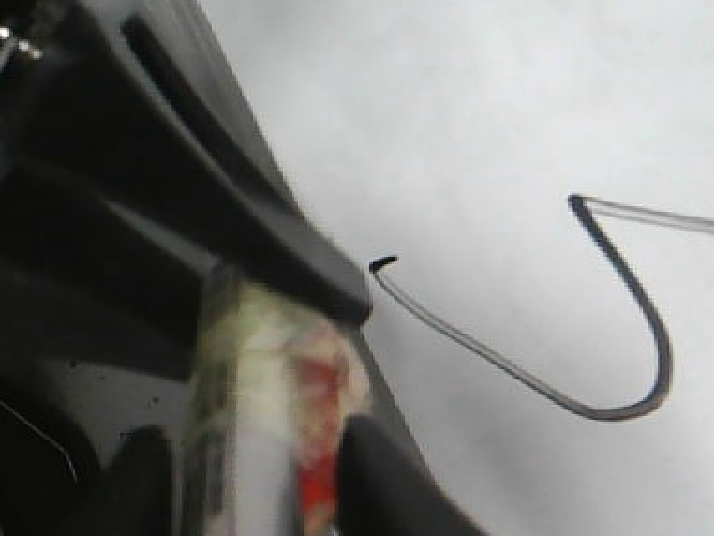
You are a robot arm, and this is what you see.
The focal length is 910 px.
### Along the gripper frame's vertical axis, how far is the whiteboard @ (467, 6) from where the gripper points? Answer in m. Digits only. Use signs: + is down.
-0.045

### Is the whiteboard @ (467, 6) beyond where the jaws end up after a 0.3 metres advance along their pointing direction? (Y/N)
N.

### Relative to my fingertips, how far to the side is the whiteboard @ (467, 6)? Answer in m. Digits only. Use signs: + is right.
0.053

